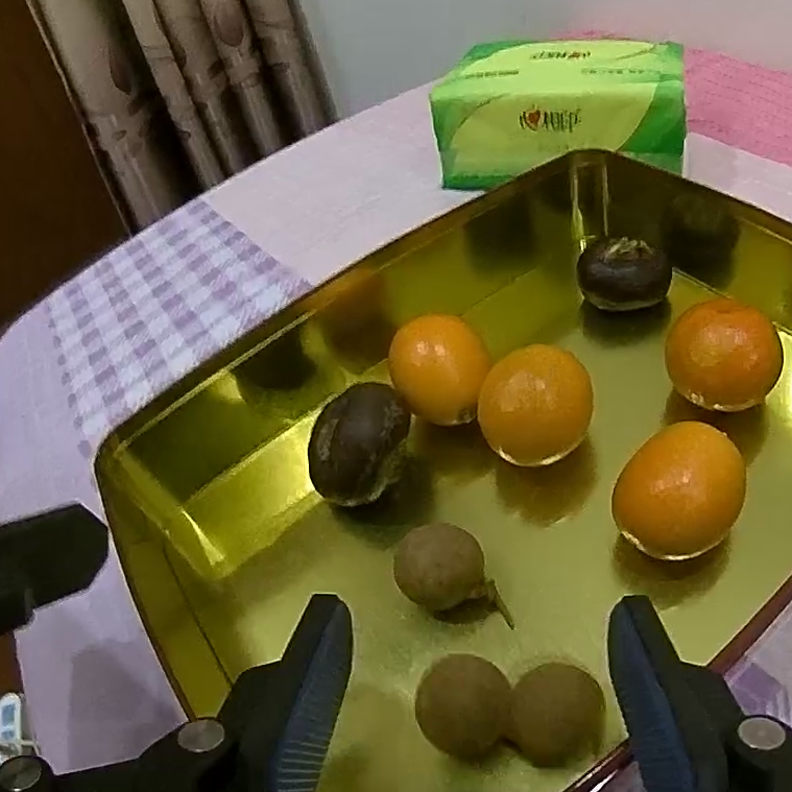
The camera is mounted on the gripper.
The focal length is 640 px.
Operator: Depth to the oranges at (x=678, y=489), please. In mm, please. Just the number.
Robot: 163
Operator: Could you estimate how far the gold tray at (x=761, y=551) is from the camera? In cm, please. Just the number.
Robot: 17.8
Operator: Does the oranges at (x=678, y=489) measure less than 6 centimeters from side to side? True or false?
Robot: true
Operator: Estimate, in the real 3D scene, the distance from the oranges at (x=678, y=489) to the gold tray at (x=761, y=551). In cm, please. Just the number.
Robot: 4.1
